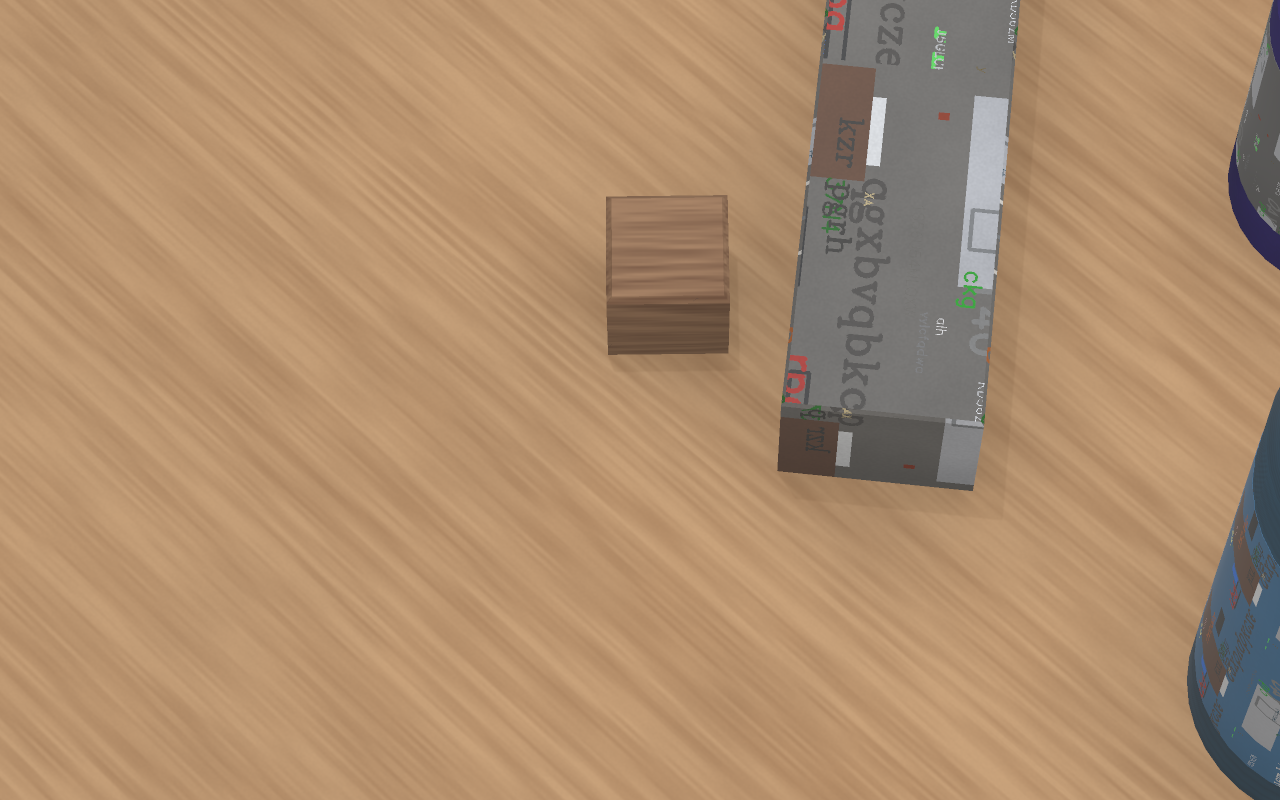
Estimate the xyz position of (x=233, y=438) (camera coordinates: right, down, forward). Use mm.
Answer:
(-98, 9, 894)

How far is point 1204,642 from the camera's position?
2.740ft

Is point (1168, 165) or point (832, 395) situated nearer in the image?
point (832, 395)

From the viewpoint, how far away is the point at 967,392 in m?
0.856

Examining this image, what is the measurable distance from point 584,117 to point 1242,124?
0.164m

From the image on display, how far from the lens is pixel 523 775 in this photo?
0.856m

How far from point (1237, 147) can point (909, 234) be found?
9.1 centimetres

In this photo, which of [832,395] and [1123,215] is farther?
[1123,215]

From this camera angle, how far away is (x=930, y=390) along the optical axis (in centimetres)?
85.7

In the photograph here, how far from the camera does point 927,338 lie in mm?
863

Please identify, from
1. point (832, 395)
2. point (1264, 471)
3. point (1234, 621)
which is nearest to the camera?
point (1264, 471)

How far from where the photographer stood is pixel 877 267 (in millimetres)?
871

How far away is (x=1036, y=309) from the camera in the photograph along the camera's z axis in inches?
35.73

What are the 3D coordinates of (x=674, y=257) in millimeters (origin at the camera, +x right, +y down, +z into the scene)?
(8, -34, 881)

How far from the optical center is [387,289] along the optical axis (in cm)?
91.1

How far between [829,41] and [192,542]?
19.5 centimetres

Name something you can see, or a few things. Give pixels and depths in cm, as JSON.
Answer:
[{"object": "block", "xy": [667, 274], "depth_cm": 87.9}]

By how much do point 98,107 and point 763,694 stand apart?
0.753 feet
